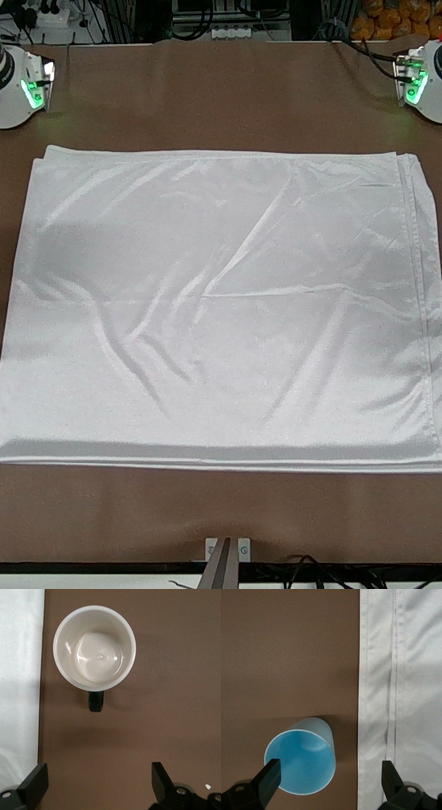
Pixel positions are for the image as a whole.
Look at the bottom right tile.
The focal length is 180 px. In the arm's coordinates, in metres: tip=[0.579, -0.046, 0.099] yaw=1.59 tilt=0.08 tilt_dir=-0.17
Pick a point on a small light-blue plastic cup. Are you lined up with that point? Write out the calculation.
Small light-blue plastic cup: pixel (301, 761)
Where the gripper would land: (333, 754)
Error right in the picture: about -0.049 m
Error up in the picture: about -0.035 m
Picture right, in the arm's axes = (cos(yaw), sin(yaw)) = (cos(1.59), sin(1.59)) = (-0.019, 1.000)
Picture up, in the arm's axes = (-sin(yaw), cos(yaw)) = (-1.000, -0.019)
Move = error right * picture right + error up * picture up = -0.049 * (-0.019, 1.000) + (-0.035) * (-1.000, -0.019) = (0.036, -0.048) m
New position = tip + move = (0.579, -0.046) + (0.036, -0.048) = (0.615, -0.094) m
Distance to move = sqrt(0.036^2 + (-0.048)^2) = 0.060 m
Lined up (within 0.02 m)? 0.060 >= 0.02, so no
